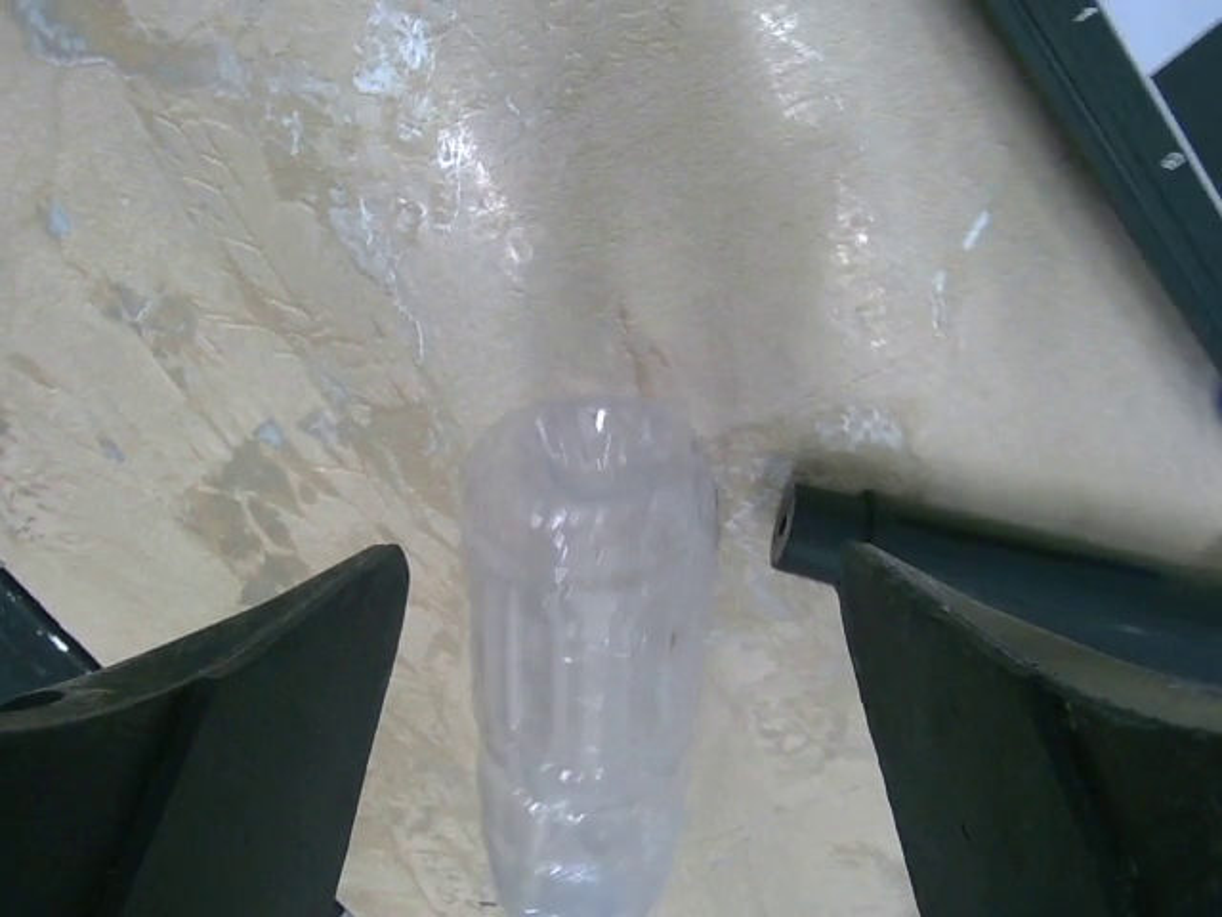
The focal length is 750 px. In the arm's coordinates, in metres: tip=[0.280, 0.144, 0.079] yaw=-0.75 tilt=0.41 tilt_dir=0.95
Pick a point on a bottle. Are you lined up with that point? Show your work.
Bottle: at (592, 495)
Going straight down, the gripper lands at: (634, 421)
Offset right in the picture: about -0.013 m
Offset up in the picture: about -0.024 m
Picture right, in the arm's axes = (cos(yaw), sin(yaw)) = (cos(-0.75), sin(-0.75)) = (0.732, -0.682)
Picture up, in the arm's axes = (-sin(yaw), cos(yaw)) = (0.682, 0.732)
Move = offset right * picture right + offset up * picture up = -0.013 * (0.732, -0.682) + (-0.024) * (0.682, 0.732) = (-0.026, -0.009) m
New position = tip + move = (0.280, 0.144) + (-0.026, -0.009) = (0.254, 0.135) m
Distance to move = sqrt((-0.026)^2 + (-0.009)^2) = 0.028 m
Lined up (within 0.02 m)? 0.028 >= 0.02, so no
